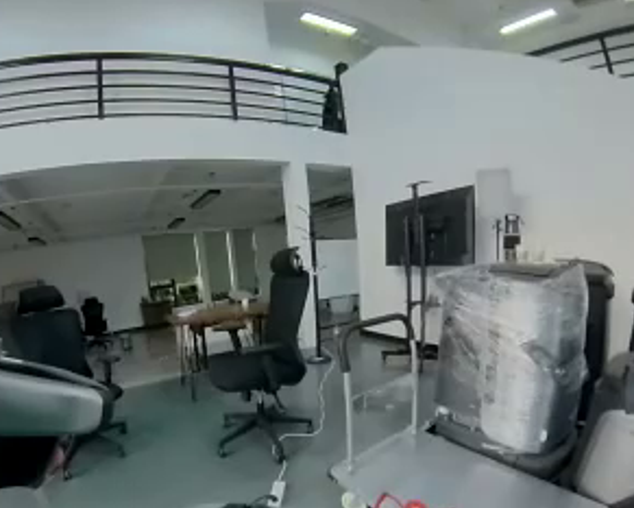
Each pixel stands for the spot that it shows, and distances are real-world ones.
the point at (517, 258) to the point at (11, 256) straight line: 741 centimetres
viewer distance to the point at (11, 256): 481 centimetres
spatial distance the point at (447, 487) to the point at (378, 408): 45 centimetres
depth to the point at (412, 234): 337 centimetres
